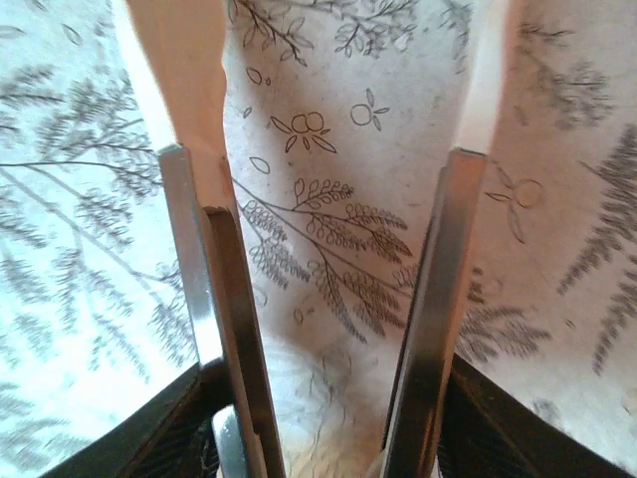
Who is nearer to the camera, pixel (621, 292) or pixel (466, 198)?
pixel (466, 198)
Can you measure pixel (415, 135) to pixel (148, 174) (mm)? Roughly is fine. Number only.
75
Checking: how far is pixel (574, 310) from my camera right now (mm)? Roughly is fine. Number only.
112
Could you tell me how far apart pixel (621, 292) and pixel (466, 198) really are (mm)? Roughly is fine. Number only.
65
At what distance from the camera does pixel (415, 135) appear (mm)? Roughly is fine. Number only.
105
